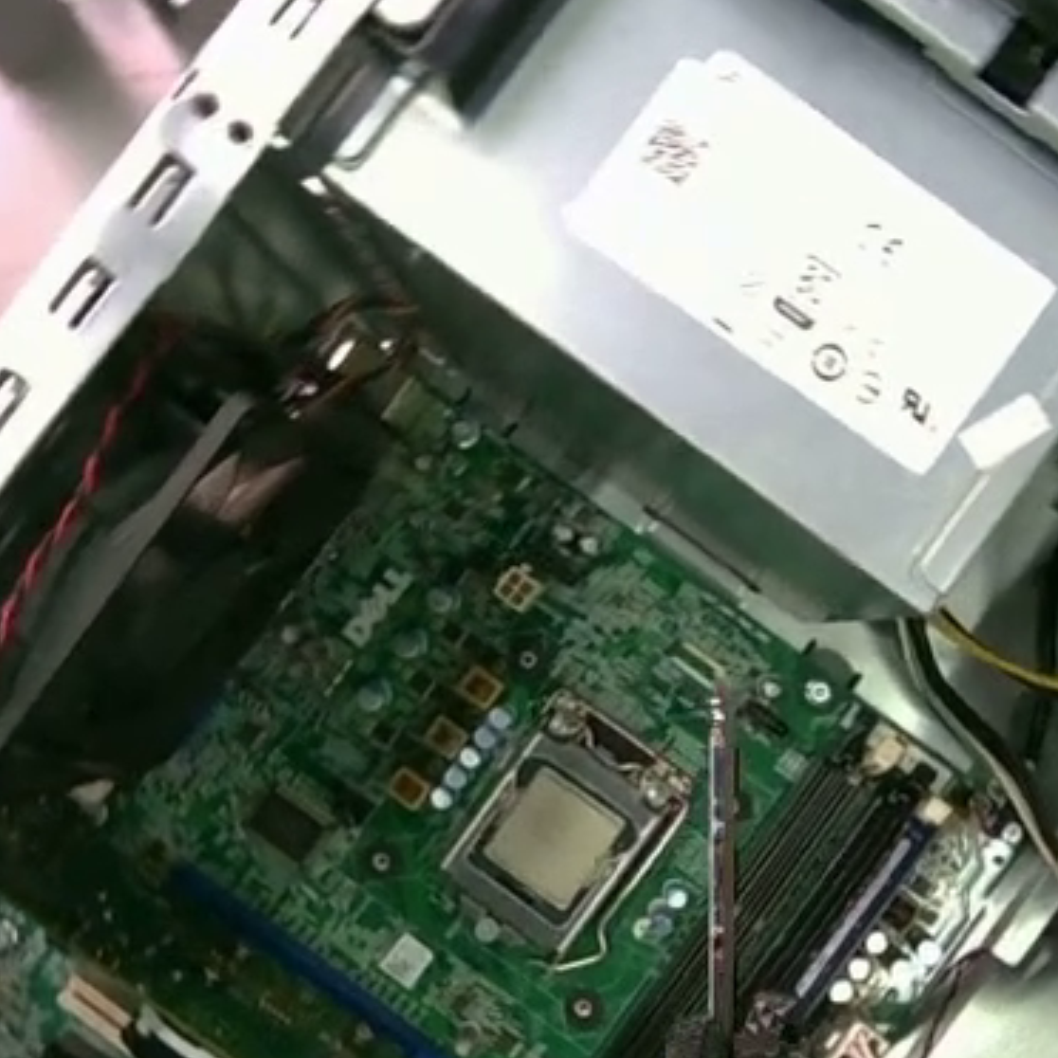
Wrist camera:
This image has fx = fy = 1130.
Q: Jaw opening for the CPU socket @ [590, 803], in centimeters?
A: 4.9 cm
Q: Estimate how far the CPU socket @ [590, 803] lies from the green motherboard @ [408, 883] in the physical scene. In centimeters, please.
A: 6.1 cm
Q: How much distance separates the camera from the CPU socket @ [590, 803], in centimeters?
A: 33.6 cm
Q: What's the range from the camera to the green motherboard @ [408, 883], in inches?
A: 13.4 in
